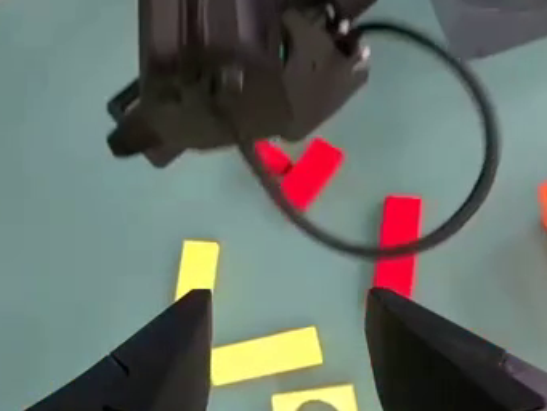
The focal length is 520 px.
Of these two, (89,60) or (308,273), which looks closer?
(308,273)

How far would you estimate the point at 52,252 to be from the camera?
490 millimetres

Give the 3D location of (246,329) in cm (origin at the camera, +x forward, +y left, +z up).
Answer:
(43.3, 2.3, -10.4)

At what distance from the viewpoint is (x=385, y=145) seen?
455 mm

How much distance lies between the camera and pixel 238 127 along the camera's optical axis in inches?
8.45

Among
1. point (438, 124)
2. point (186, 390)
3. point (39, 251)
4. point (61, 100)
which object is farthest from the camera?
point (61, 100)

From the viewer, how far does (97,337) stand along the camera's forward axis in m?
0.457

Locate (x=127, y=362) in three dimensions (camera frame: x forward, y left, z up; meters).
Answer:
(0.071, 0.020, -0.022)

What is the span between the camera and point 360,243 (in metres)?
0.435

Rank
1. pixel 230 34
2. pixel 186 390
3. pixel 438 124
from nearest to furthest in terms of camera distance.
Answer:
pixel 186 390
pixel 230 34
pixel 438 124

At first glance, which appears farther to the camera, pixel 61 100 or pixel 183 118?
pixel 61 100

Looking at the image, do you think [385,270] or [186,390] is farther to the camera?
[385,270]

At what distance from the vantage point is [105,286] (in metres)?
0.469

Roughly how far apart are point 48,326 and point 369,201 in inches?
12.26

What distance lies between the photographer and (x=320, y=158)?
0.449 m

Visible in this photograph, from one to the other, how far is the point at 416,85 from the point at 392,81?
0.021 metres

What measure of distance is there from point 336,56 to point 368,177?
0.606 ft

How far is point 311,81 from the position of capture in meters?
0.276

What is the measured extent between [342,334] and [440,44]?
0.871 ft

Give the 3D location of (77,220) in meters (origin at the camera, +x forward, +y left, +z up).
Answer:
(0.494, 0.188, -0.015)

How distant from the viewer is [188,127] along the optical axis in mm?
214

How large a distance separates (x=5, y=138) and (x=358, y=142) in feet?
1.191

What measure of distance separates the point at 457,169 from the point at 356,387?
19.5 cm
